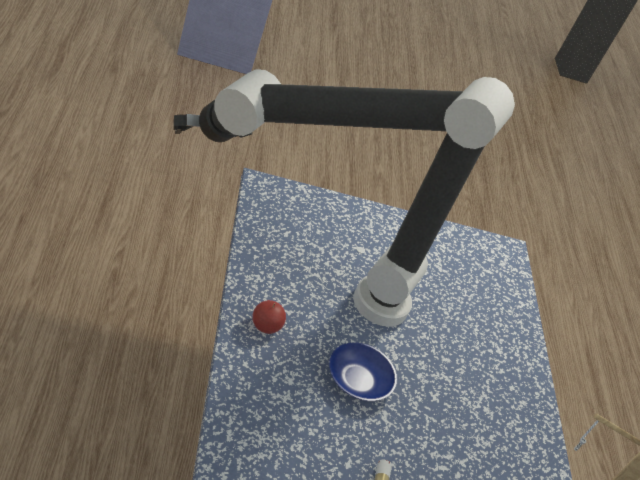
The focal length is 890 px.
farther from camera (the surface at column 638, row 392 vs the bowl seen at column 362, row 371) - the surface at column 638, row 392
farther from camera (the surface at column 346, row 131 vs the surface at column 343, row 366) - the surface at column 346, row 131
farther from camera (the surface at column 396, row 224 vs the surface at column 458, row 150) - the surface at column 396, row 224
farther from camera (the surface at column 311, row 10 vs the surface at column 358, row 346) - the surface at column 311, row 10
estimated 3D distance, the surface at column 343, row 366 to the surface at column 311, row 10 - 8.6 ft
